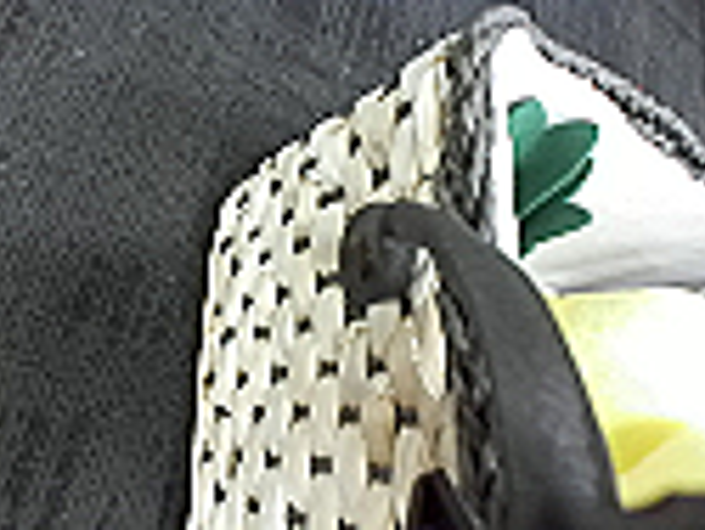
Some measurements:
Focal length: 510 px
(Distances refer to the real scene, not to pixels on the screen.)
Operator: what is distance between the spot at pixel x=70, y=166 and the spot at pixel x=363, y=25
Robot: 26.6 centimetres
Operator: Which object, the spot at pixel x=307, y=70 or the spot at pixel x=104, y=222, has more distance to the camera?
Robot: The spot at pixel x=307, y=70
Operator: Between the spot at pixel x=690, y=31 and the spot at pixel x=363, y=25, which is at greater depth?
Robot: The spot at pixel x=690, y=31
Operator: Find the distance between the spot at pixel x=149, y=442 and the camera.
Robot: 27.0 centimetres
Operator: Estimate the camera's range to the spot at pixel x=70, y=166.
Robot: 28.4 centimetres
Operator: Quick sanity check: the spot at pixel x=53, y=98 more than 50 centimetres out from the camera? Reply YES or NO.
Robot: NO
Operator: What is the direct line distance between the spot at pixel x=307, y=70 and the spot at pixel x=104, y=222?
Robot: 19.0 centimetres
